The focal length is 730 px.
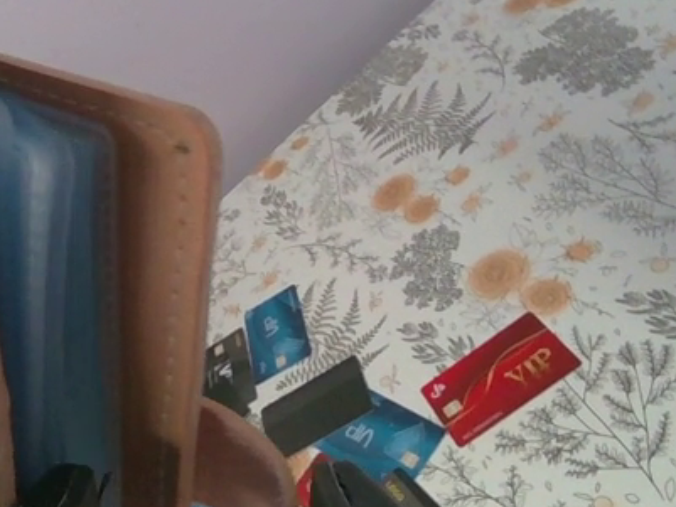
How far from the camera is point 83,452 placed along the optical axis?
0.285 ft

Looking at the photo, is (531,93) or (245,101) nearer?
(531,93)

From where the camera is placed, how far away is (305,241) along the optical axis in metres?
0.66

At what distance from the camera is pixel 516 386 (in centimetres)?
45.5

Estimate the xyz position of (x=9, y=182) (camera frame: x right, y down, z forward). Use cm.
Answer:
(-3.5, -0.8, 7.2)

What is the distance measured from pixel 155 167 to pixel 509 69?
62.5cm

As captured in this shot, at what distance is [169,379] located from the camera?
0.276 ft

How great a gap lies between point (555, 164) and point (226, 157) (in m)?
0.38

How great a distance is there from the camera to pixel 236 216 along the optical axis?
29.38 inches

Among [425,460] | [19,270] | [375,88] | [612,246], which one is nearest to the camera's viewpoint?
[19,270]

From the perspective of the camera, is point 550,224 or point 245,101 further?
point 245,101

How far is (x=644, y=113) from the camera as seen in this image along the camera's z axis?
1.790 ft

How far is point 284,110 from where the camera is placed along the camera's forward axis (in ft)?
2.67

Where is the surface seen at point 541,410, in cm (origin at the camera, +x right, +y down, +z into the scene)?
(11.2, 8.8, 43.8)

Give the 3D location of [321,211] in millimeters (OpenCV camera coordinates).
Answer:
(-18, -39, 672)

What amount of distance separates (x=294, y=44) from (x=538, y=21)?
0.25 metres

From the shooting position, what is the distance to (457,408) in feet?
1.53

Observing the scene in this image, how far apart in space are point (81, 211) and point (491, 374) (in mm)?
420

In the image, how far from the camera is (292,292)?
62.0 cm

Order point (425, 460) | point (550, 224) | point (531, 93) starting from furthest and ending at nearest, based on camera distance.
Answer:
point (531, 93) > point (550, 224) > point (425, 460)

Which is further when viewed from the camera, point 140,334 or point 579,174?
point 579,174

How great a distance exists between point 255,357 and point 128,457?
507 millimetres
